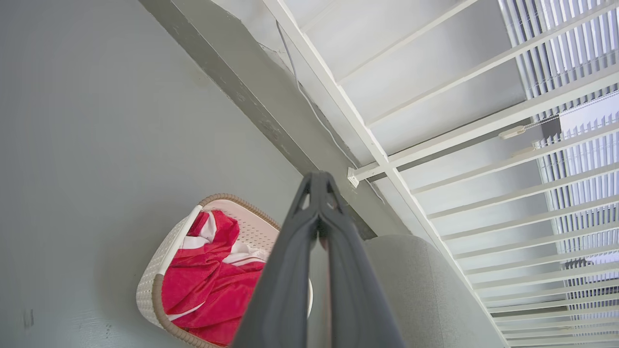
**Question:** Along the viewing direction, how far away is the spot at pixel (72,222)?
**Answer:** 35.4 cm

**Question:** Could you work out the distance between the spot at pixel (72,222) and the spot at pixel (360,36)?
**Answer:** 98.8 cm

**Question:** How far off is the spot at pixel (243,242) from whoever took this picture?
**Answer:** 51.9 cm

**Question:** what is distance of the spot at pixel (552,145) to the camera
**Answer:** 84.1 cm

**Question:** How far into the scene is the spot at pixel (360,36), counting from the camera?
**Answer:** 90.6 cm

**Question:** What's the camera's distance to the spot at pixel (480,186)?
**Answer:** 107.6 cm

